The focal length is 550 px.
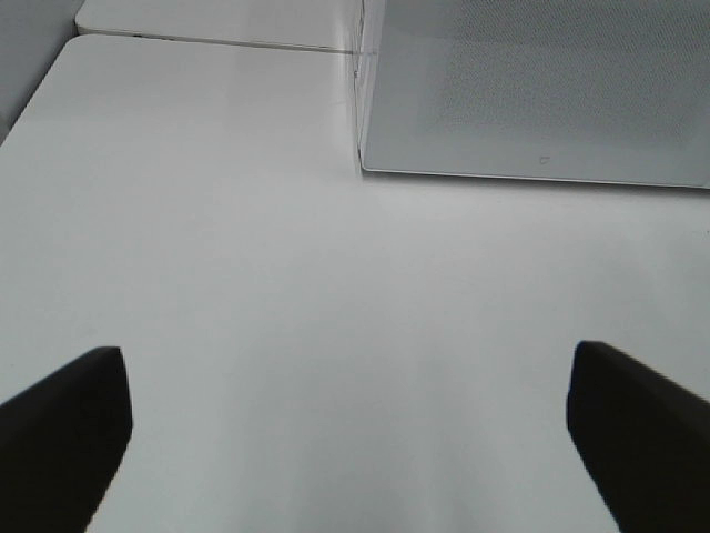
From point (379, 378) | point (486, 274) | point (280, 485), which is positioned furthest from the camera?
point (486, 274)

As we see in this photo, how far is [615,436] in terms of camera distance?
0.10m

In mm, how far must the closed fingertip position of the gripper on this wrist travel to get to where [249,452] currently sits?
273

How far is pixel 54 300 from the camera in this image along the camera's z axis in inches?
17.14

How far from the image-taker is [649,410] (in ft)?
0.31

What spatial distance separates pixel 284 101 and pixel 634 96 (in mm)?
366

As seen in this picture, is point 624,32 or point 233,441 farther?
point 624,32

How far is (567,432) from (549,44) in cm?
29.6

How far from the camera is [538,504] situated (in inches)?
13.79

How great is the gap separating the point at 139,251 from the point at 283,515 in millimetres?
253

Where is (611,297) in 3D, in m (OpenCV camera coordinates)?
(0.219, 0.046, 0.466)

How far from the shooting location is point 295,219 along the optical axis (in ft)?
1.68

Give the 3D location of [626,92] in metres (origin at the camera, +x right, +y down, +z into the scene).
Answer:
(0.236, -0.129, 0.477)

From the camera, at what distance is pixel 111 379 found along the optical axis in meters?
0.11

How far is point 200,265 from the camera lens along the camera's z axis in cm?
46.8

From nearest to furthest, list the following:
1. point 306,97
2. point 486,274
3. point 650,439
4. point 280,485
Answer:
1. point 650,439
2. point 280,485
3. point 486,274
4. point 306,97

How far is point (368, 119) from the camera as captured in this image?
500 mm

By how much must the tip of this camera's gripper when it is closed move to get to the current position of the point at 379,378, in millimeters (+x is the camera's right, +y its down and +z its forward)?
(20, 68, 283)

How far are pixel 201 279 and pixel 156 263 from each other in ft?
0.14

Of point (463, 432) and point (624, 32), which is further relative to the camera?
point (624, 32)

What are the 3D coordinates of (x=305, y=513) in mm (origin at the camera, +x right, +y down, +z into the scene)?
(-29, 167, 339)

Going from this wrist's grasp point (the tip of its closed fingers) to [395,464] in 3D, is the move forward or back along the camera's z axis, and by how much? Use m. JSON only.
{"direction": "forward", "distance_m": 0.241}

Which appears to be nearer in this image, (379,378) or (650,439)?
(650,439)

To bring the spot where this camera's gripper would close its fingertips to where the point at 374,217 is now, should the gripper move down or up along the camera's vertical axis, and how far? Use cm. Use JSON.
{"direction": "up", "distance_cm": 5.6}

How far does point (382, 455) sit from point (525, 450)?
9.8 centimetres

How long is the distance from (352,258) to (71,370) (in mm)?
383

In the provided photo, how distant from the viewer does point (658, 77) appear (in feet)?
1.53
